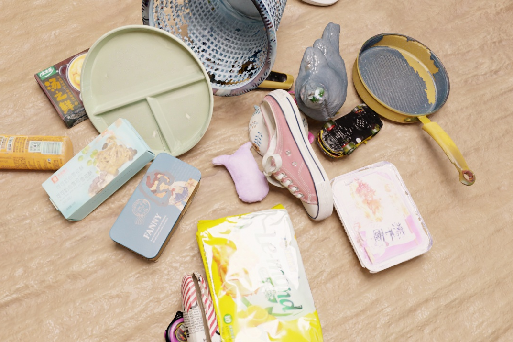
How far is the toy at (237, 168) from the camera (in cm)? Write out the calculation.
Edges: (236, 150), (260, 201)
Actual size ~ 10.0 cm
Apparent size = sqrt((260 - 236)**2 + (201 - 150)**2) = 56 px
Focal length ~ 440 px
Distance = focal length * actual size / apparent size = 440 * 10.0 / 56 = 78.6 cm
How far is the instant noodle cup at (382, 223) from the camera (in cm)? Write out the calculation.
Edges: (358, 168), (401, 262)
Actual size ~ 18.1 cm
Apparent size = sqrt((401 - 358)**2 + (262 - 168)**2) = 103 px
Distance = focal length * actual size / apparent size = 440 * 18.1 / 103 = 77.3 cm
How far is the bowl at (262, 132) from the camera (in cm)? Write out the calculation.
Edges: (248, 130), (308, 130)
Actual size ~ 11.0 cm
Apparent size = 308 - 248 = 60 px
Distance = focal length * actual size / apparent size = 440 * 11.0 / 60 = 80.7 cm
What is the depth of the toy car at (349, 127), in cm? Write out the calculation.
Edges: (321, 150), (374, 111)
Actual size ~ 12.5 cm
Apparent size = sqrt((374 - 321)**2 + (150 - 111)**2) = 66 px
Distance = focal length * actual size / apparent size = 440 * 12.5 / 66 = 83.3 cm
